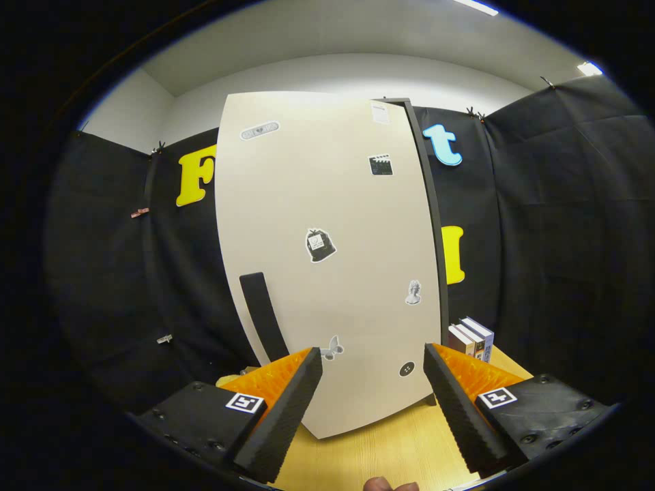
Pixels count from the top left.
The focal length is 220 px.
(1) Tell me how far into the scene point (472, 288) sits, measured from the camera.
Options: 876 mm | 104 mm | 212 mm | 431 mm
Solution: 876 mm
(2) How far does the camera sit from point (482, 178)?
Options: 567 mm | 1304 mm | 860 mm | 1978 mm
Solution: 860 mm
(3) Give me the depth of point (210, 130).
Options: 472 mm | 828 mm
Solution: 828 mm
